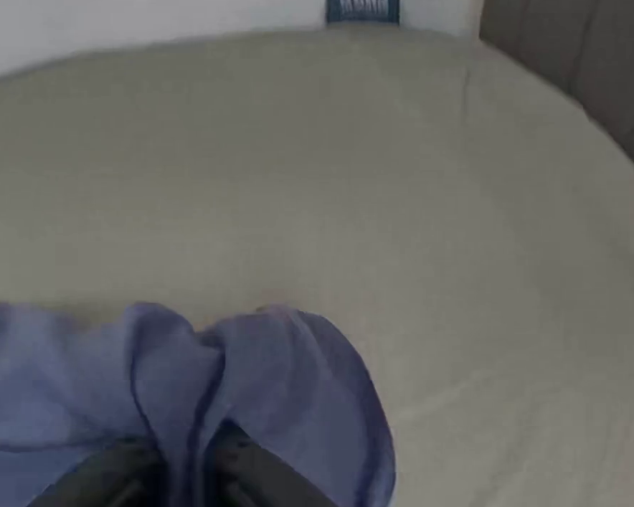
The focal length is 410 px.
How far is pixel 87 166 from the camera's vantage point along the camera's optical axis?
43.1 centimetres

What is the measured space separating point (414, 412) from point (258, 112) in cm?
41.8

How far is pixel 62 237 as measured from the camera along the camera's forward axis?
1.165 ft

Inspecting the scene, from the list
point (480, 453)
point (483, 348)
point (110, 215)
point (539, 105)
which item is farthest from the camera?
point (539, 105)

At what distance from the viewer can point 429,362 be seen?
1.043 feet

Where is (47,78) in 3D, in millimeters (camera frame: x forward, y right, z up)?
(606, -492, 343)

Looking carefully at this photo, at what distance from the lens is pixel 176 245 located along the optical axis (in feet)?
1.197

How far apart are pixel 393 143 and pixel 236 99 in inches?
9.10

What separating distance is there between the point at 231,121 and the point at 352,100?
181 millimetres

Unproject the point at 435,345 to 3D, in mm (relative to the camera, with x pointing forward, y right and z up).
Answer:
(328, 100, -74)

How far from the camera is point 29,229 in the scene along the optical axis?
356 mm

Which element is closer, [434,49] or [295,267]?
[295,267]

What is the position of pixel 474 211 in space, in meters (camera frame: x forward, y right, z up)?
(0.430, 0.173, 0.043)

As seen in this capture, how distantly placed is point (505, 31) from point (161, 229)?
0.796m

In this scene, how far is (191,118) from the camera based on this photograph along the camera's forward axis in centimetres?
51.4

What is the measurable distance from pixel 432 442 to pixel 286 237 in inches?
8.66

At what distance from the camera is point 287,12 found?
2.578ft

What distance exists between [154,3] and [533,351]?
853 mm

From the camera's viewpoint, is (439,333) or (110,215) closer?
(439,333)

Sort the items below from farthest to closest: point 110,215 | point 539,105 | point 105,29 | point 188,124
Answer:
1. point 105,29
2. point 539,105
3. point 188,124
4. point 110,215

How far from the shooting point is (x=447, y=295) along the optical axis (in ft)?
1.181

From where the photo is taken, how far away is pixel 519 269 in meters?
0.385

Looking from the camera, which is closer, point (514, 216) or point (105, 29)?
point (514, 216)
